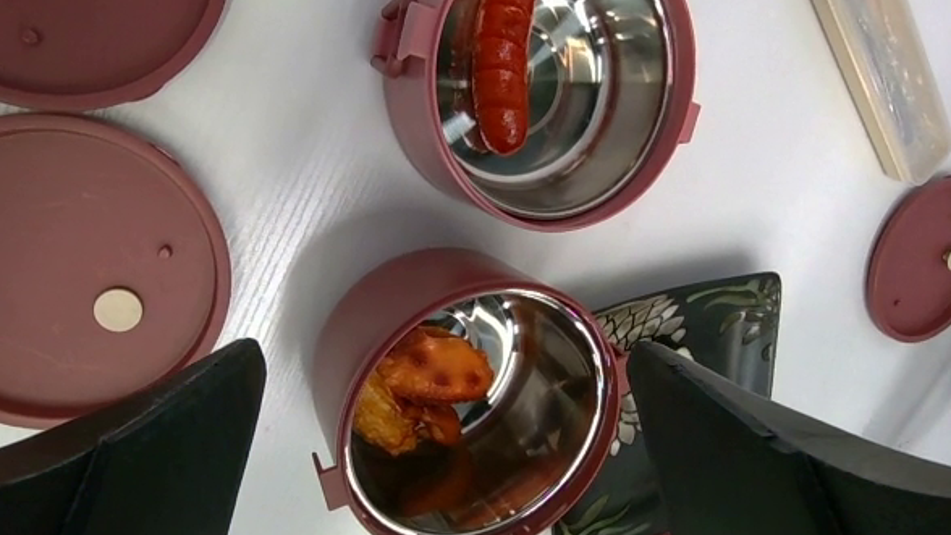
From the camera's view, which way, right or left, would the red lid located at x=84, y=262 need to slide to meet the gripper?
1) right
2) left
=> 1)
If the arm reached for the image centre instead of the red lid located at x=84, y=262, which way would it need to shift to reach the red lid located at x=84, y=262, left or right?
1) left
2) right
=> 1)
Suppose you trimmed away the right half of the picture. Would most of the black flower-patterned square plate located at x=723, y=320 remain?
1) yes
2) no
=> 2)
